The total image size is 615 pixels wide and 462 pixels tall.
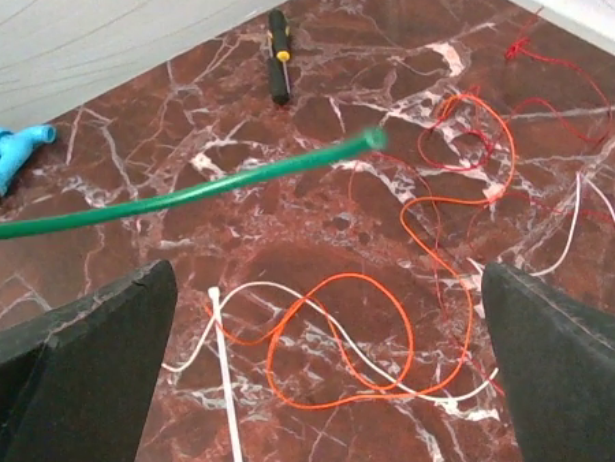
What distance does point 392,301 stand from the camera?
1.375ft

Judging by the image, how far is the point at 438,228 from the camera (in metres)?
0.449

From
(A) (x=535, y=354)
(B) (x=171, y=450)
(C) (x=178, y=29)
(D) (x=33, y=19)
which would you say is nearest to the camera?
(A) (x=535, y=354)

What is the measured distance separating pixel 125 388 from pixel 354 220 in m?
0.369

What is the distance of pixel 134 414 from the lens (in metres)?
0.119

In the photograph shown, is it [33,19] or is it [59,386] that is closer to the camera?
[59,386]

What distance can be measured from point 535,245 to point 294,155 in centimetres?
24.0

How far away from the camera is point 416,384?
1.241 feet

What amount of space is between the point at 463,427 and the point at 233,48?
1.651 ft

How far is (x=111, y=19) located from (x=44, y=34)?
0.078 meters

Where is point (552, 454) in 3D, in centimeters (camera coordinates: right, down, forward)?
(4.6, 4.2, 10.0)

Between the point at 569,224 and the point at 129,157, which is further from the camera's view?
the point at 129,157

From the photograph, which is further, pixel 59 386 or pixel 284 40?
pixel 284 40

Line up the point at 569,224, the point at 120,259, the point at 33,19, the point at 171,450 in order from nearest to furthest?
the point at 171,450, the point at 569,224, the point at 120,259, the point at 33,19

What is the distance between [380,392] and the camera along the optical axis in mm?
380

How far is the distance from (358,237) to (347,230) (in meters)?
0.013

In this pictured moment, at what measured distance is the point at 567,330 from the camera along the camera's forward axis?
9.2 centimetres

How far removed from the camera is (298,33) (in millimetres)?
648

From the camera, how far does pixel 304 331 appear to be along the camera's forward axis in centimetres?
41.9

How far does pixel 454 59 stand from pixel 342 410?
39.1 centimetres

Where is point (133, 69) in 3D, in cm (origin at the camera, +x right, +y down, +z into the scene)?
(-22.6, -21.1, 69.5)

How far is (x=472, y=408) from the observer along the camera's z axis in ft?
1.188

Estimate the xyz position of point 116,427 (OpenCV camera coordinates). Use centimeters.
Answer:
(-3.8, 3.9, 11.0)
